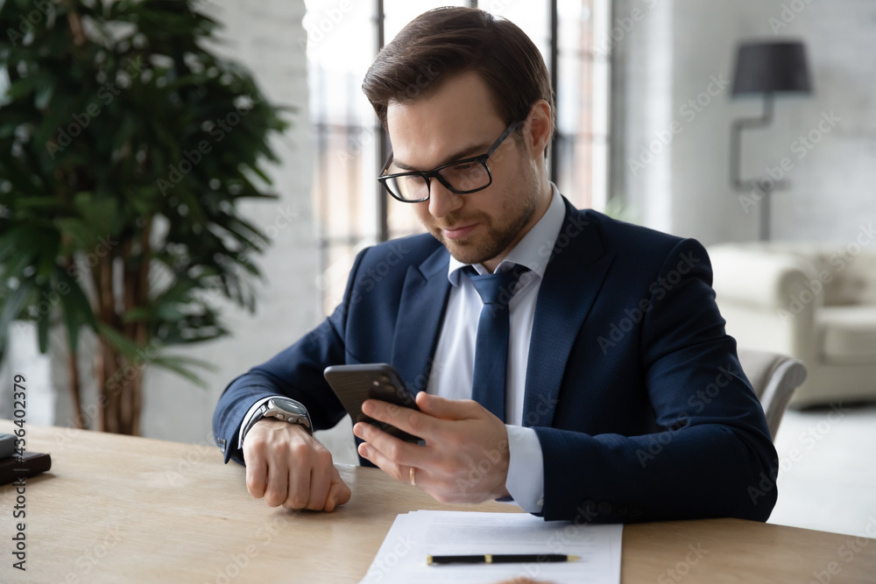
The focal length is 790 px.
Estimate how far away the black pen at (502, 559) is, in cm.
90.3
